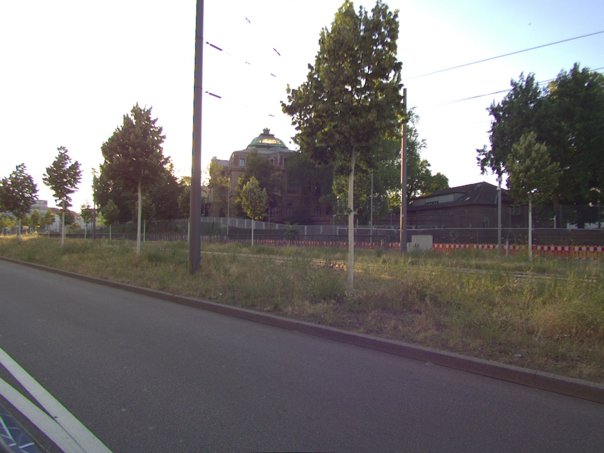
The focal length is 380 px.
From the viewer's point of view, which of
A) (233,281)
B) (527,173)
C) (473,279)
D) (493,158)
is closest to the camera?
(473,279)

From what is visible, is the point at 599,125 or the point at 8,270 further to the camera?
the point at 599,125

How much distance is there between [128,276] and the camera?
1103cm

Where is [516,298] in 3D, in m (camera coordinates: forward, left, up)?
(7.69, -4.32, -1.40)

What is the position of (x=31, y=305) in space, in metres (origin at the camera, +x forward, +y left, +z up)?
(7.58, 5.53, -1.58)

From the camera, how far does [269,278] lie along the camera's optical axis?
29.9ft

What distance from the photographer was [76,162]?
68.7ft

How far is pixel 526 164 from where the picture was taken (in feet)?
57.1

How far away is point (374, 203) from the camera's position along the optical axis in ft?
177

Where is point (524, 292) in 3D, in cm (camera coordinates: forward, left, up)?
(804, -469, -136)

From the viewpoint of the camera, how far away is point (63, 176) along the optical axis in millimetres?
20576

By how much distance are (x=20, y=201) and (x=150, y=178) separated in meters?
20.2

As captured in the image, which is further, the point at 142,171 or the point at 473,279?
the point at 142,171

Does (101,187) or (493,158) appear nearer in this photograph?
(493,158)

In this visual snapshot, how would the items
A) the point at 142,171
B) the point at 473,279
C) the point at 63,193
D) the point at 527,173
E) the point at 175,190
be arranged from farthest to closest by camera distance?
the point at 175,190 > the point at 63,193 > the point at 527,173 > the point at 142,171 > the point at 473,279

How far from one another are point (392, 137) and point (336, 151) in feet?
4.32

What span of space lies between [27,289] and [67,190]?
13.5 m

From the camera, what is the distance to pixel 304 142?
7744 mm

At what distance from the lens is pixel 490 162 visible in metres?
37.5

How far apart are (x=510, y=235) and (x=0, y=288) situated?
112 feet

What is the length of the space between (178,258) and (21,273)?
5446mm

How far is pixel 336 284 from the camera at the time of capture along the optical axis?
24.1 ft

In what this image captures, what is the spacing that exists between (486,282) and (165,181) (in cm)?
1160
